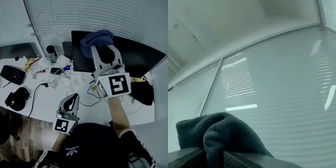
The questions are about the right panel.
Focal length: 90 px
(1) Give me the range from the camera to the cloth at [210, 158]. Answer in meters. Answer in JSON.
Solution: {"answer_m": 0.062}
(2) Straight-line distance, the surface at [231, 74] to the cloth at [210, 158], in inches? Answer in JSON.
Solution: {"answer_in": 30.6}
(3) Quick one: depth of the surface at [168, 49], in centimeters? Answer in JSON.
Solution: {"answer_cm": 205.6}
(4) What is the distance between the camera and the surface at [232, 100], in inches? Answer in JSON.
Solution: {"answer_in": 22.1}
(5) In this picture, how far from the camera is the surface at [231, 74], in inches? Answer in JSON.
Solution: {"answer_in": 31.8}
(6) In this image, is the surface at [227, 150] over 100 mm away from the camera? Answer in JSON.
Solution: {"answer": false}
